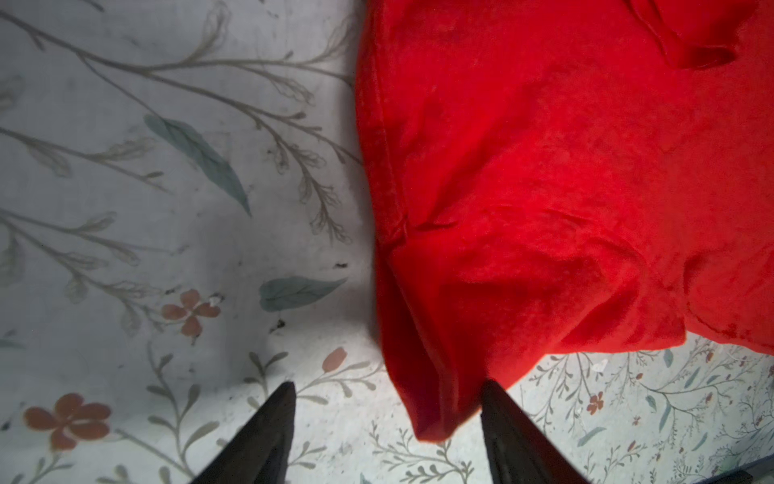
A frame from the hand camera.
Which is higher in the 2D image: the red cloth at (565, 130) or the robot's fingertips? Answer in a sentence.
The red cloth at (565, 130) is higher in the 2D image.
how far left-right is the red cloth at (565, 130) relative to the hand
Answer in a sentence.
Lining my fingers up with the red cloth takes a sideways move of 0.080 m right.
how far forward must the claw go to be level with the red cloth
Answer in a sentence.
The red cloth lies ahead of the gripper tips, along the gripper axis, by 0.065 m.
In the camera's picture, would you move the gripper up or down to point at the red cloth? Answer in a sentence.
For the fingers to point right at the red cloth, the wrist-cam view says move up.
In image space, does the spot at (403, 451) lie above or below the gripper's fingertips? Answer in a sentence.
In the image, the spot at (403, 451) is below the gripper's fingertips.
